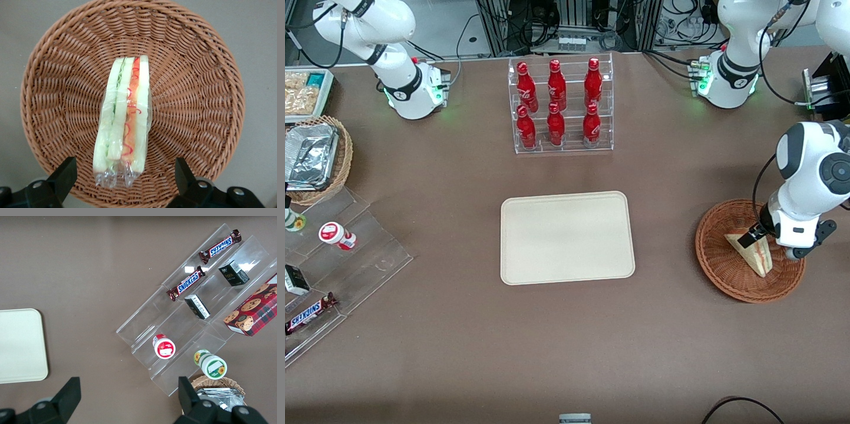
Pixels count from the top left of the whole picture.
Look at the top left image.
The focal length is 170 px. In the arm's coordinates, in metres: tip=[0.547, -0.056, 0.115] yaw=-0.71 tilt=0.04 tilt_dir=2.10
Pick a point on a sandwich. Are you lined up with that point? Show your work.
Sandwich: at (125, 117)
Where the gripper would land: (127, 160)
Error right in the picture ≈ -0.002 m
Error up in the picture ≈ 0.039 m
Picture right, in the arm's axes = (cos(yaw), sin(yaw)) = (cos(-0.71), sin(-0.71)) = (0.758, -0.652)
Picture up, in the arm's axes = (-sin(yaw), cos(yaw)) = (0.652, 0.758)
Move = error right × picture right + error up × picture up = -0.002 × (0.758, -0.652) + 0.039 × (0.652, 0.758) = (0.024, 0.031) m
Target = tip + move = (0.547, -0.056) + (0.024, 0.031) = (0.571, -0.025) m
Distance to move = √(0.024² + 0.031²) = 0.039 m
Lined up (within 0.02 m)? 0.039 ≥ 0.02, so no
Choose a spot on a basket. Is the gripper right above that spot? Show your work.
Basket: at (194, 86)
Where the gripper would land: (127, 160)
Error right in the picture ≈ 0.093 m
Error up in the picture ≈ 0.065 m
Picture right, in the arm's axes = (cos(yaw), sin(yaw)) = (cos(-0.71), sin(-0.71)) = (0.758, -0.652)
Picture up, in the arm's axes = (-sin(yaw), cos(yaw)) = (0.652, 0.758)
Move = error right × picture right + error up × picture up = 0.093 × (0.758, -0.652) + 0.065 × (0.652, 0.758) = (0.113, -0.011) m
Target = tip + move = (0.547, -0.056) + (0.113, -0.011) = (0.660, -0.067) m
Distance to move = √(0.113² + (-0.011)²) = 0.114 m
Lined up (within 0.02 m)? 0.114 ≥ 0.02, so no
